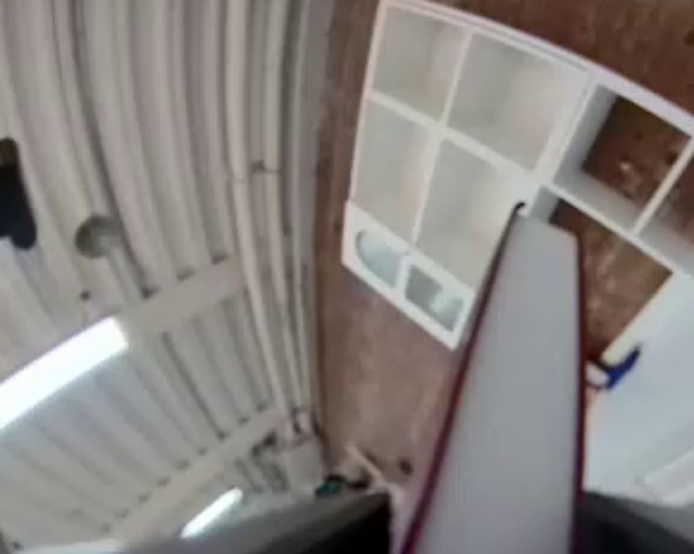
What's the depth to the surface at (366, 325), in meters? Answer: Looks like 2.3 meters.
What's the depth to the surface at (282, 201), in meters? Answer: Looks like 2.0 meters.
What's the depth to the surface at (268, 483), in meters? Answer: Looks like 4.8 meters.
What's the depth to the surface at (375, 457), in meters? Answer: Looks like 3.5 meters.
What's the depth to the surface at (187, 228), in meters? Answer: Looks like 2.1 meters.
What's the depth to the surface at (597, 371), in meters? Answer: Looks like 0.9 meters.
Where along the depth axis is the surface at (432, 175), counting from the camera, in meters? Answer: 1.0 meters, roughly.
